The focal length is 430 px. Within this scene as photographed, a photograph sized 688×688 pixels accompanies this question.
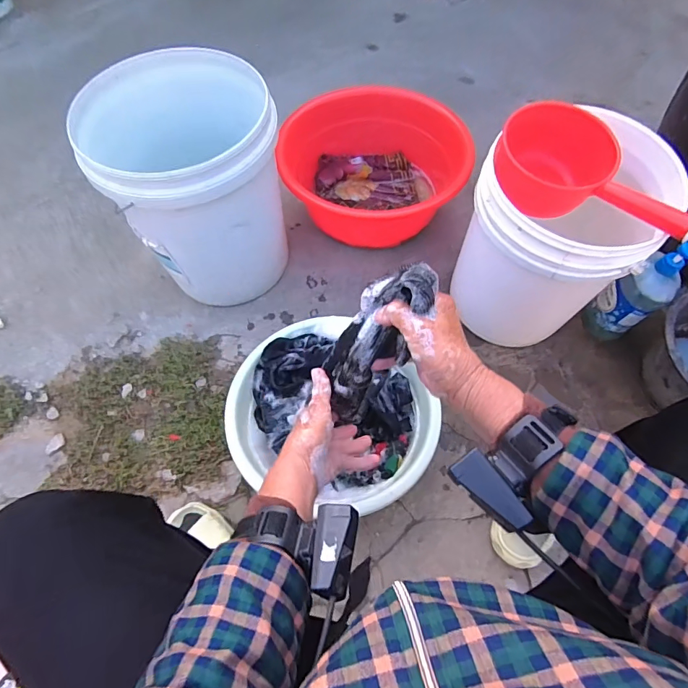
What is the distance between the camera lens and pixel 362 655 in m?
0.234

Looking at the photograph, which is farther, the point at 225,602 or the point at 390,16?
the point at 390,16

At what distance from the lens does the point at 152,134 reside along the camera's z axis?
0.827m

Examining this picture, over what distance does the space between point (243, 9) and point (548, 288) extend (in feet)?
4.804

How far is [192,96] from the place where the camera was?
85.6 cm

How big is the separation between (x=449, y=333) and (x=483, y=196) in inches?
15.84

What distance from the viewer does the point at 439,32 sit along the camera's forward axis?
59.52 inches

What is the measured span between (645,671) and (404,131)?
44.17 inches

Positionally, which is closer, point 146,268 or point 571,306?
point 571,306

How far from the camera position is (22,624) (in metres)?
0.314

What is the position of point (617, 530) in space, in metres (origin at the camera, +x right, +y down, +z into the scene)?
(0.189, 0.129, 0.295)

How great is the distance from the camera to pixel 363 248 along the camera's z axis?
3.373 feet

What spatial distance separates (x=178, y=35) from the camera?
1.408m

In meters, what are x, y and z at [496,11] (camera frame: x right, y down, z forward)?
(0.554, -1.211, 1.557)

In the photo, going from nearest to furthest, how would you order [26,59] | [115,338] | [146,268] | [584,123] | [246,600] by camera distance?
[246,600] < [584,123] < [115,338] < [146,268] < [26,59]

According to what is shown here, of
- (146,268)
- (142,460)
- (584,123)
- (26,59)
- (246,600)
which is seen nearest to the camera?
(246,600)

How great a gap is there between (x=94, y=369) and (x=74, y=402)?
7.6cm

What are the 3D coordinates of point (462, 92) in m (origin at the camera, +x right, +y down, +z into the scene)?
(0.374, -0.793, 1.346)

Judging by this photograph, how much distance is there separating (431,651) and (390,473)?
19.50 inches

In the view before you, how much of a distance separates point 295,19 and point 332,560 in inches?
69.28

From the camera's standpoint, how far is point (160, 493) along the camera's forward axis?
0.782 meters

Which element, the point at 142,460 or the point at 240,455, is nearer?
the point at 240,455

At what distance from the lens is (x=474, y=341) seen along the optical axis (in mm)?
942
